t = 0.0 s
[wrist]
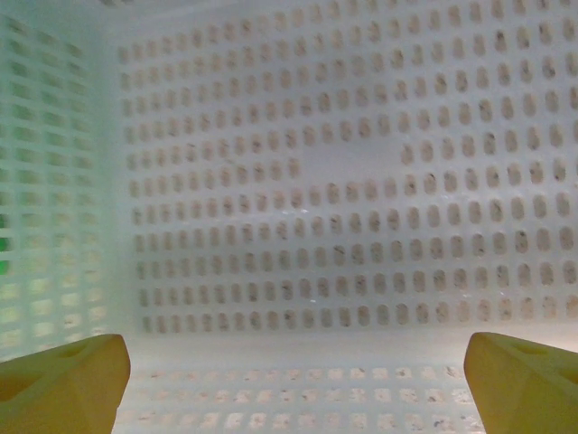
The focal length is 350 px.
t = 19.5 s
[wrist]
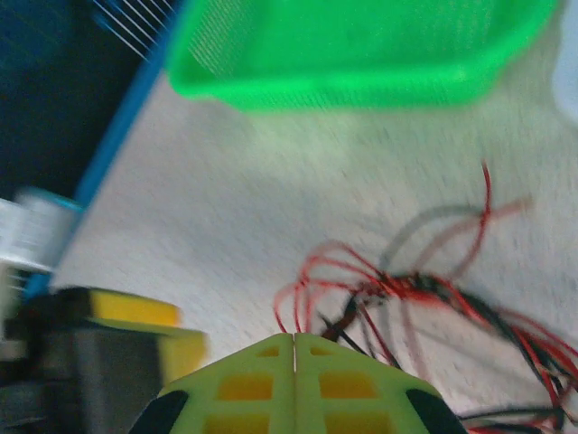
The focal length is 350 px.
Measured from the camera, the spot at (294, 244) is 36.4 centimeters away.
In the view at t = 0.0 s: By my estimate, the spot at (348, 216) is 18.2 centimeters from the camera.
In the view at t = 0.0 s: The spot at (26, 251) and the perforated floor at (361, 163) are 16.3 centimeters apart.
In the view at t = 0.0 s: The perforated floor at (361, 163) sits 17.8 centimeters from the camera.
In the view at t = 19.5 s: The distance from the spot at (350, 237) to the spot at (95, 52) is 54.6 centimeters.
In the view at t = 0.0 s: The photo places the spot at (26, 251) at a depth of 16.0 centimeters.
